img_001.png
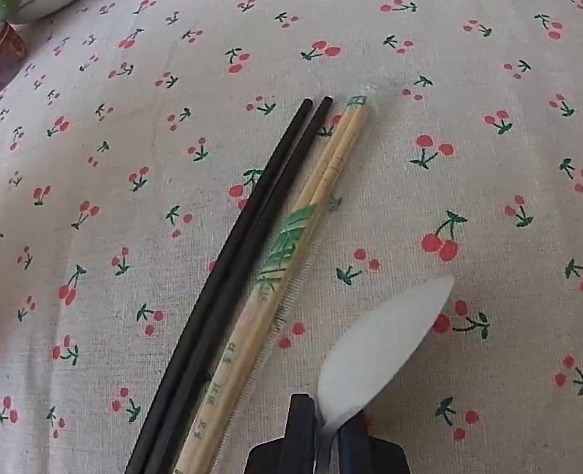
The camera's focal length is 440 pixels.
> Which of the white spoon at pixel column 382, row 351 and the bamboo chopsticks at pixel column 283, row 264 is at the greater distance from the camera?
bamboo chopsticks
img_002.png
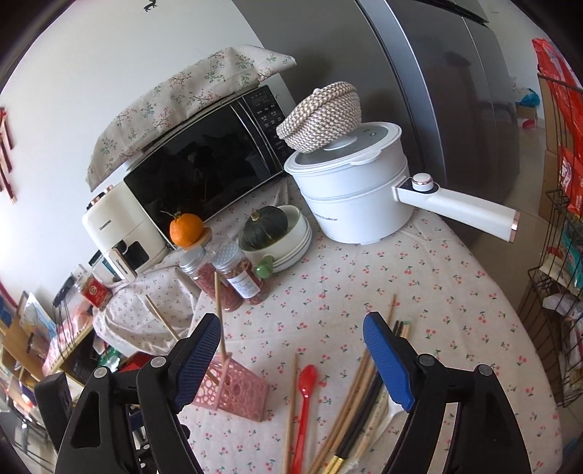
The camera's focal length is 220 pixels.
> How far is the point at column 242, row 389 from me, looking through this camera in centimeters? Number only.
24.3
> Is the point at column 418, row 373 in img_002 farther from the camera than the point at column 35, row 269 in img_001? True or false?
False.
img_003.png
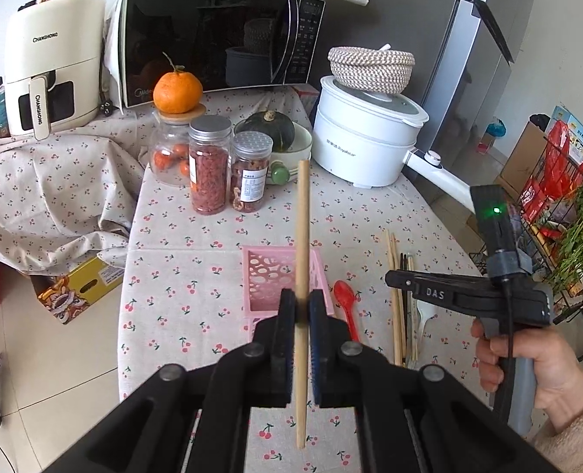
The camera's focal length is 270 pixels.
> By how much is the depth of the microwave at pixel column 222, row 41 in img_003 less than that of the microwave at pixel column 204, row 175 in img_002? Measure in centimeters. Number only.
10.5
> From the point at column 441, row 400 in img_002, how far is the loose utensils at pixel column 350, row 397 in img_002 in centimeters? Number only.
22.4
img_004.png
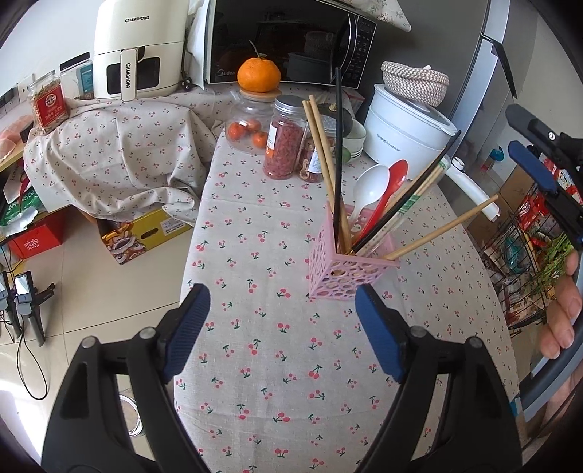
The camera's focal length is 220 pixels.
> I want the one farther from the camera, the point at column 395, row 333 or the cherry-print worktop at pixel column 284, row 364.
cherry-print worktop at pixel column 284, row 364
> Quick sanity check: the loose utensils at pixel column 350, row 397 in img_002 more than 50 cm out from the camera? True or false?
False.
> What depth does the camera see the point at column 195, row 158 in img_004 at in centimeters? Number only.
50.2
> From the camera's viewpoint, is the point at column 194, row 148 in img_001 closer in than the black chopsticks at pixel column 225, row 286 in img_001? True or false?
False.
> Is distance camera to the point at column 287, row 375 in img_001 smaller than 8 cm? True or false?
False.
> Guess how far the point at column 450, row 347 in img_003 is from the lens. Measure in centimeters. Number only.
30.8
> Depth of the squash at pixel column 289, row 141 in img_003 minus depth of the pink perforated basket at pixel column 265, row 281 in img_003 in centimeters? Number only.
16.9
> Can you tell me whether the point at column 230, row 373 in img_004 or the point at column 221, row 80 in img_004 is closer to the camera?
point at column 230, row 373 in img_004
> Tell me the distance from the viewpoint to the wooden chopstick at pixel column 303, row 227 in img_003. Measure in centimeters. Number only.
14.6
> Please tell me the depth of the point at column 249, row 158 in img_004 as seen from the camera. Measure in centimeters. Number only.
42.8
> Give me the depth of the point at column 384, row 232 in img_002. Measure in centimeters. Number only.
38.4
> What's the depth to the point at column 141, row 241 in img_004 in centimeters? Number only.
55.4
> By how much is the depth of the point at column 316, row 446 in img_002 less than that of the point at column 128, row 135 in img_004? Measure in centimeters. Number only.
17.4
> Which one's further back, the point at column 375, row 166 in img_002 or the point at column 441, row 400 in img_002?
point at column 375, row 166 in img_002
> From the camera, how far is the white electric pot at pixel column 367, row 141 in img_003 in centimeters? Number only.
44.5
